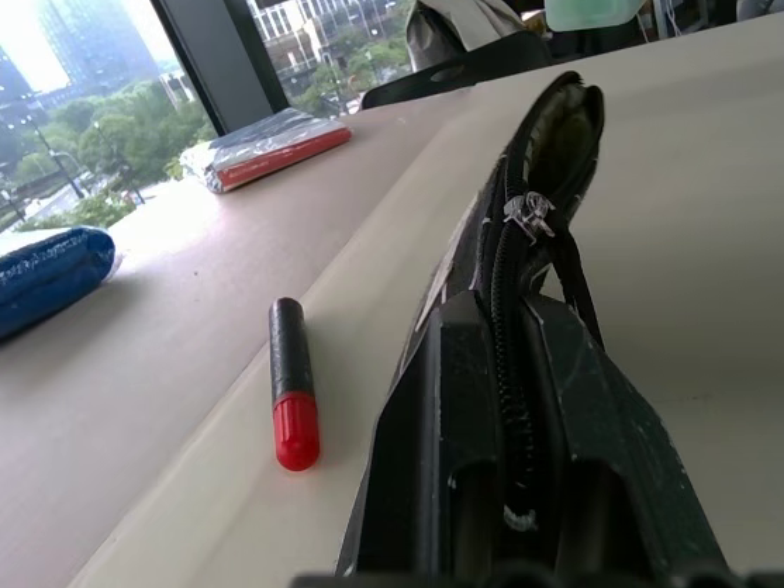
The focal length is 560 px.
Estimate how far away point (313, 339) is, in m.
0.290
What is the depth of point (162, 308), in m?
0.377
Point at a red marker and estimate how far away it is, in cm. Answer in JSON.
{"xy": [296, 418], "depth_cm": 21.9}
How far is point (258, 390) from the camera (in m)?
0.268
